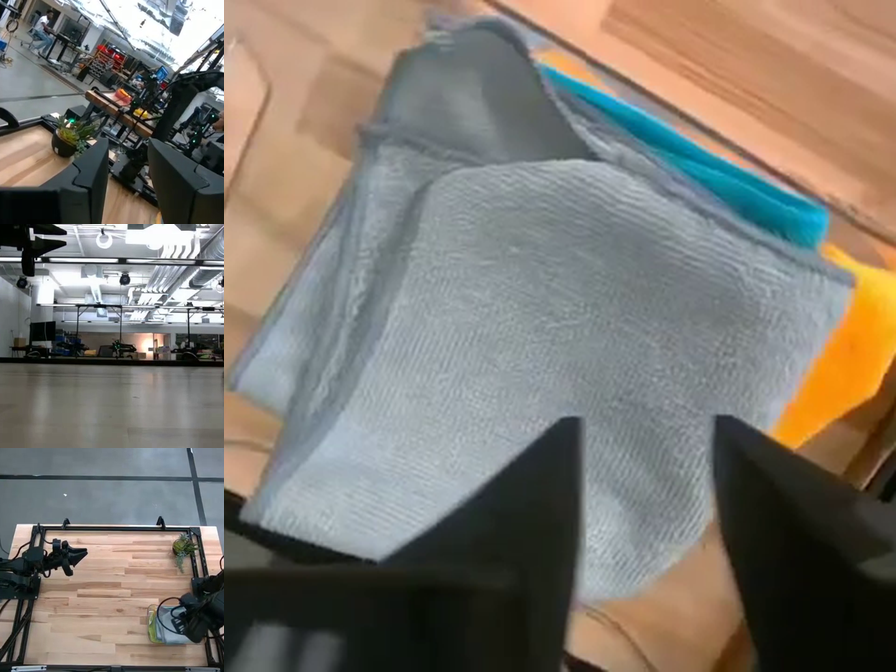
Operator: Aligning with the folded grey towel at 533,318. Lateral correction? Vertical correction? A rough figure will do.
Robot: 1in left and 0in up
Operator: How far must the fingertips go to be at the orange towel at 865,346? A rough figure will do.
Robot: roughly 5in
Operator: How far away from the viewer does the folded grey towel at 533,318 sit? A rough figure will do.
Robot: roughly 7in
